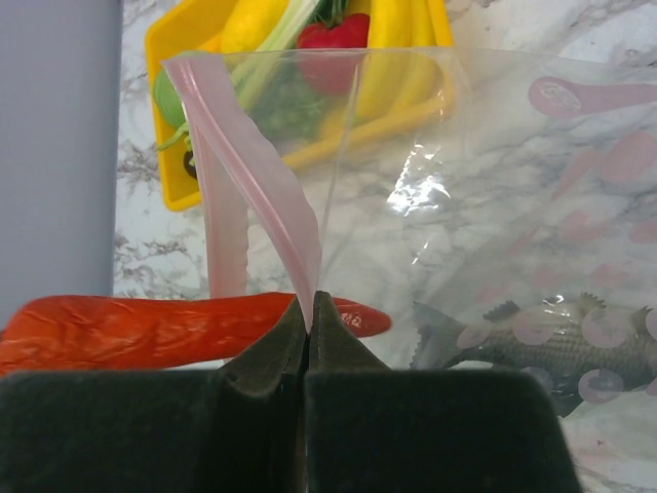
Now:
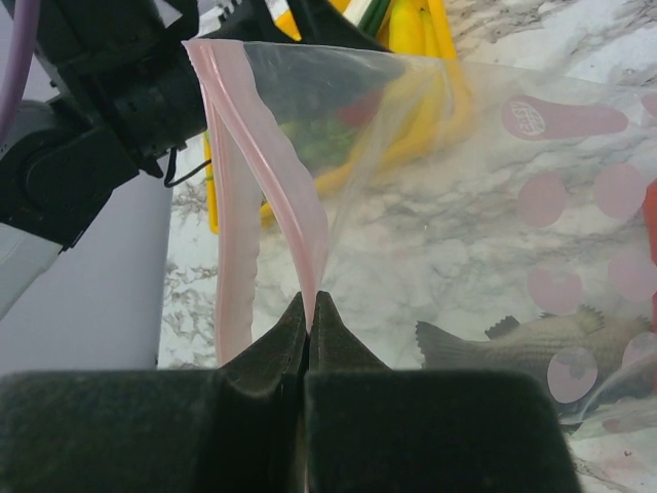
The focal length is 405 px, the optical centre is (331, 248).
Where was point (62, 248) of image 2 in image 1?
moved
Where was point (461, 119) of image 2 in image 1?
[449, 95]
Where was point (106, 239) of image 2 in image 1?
[41, 211]
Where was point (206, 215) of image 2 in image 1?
[159, 185]
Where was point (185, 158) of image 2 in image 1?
[129, 116]
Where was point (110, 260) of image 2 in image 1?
[48, 234]
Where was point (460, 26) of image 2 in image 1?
out of view
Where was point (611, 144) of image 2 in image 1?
[606, 132]
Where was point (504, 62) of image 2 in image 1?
[497, 31]
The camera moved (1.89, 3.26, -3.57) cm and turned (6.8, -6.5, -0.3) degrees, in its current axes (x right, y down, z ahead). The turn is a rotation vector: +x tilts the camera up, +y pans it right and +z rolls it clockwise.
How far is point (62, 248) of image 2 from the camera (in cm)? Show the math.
Match in image 1: it moved, so can't triangulate
Depth by eye ~ 24.1 cm
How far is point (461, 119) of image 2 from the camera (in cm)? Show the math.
Match in image 1: (449, 95)
Lens distortion: small
Without the rotation = (449, 95) rotated by (-6.8, 6.5, 0.3) degrees = (496, 144)
Parallax in x = 496 - 461 = 35 px
Pixels from centre = 496 - 331 = 165 px
Depth = (focal length * move right - pixels from centre * move ahead) / parallax = (405 * 1.89 - 165 * (-3.57)) / 35 = (765.45 - (-589.05)) / 35 = 1354.5 / 35 = 38.7 cm
